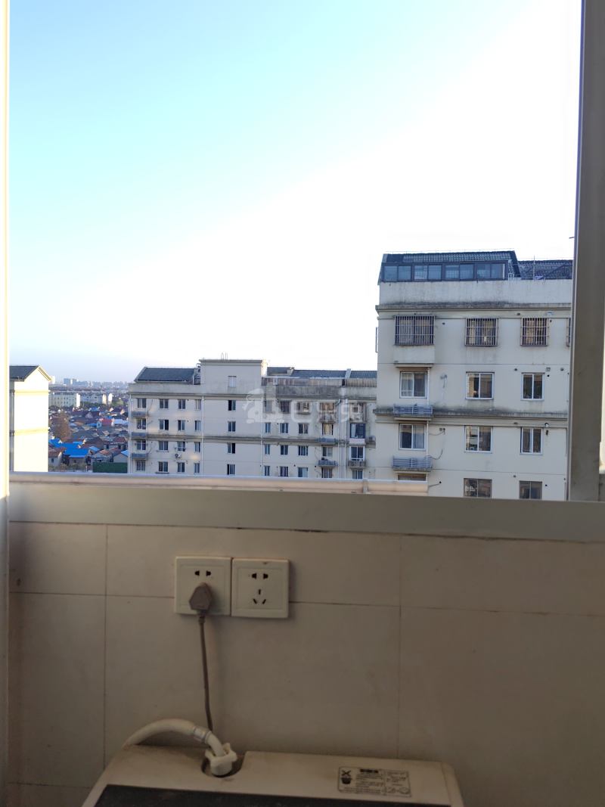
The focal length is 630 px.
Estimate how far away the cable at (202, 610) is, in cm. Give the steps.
Edge pixels: (206, 583), (206, 726)
Actual size ≈ 21.3 cm
Size in pixels = 726 − 583 = 143 px
Distance from the camera = focal length × actual size / size in pixels = 630 × 21.3 / 143 = 93.8 cm
